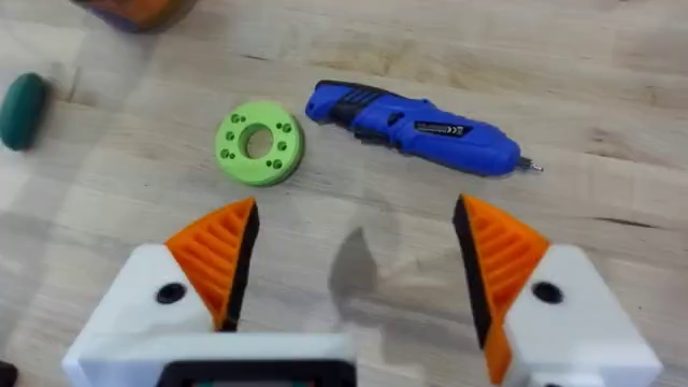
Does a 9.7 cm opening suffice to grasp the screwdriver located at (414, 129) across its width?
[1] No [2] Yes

[2]

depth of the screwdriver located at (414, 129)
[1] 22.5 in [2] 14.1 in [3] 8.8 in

[2]

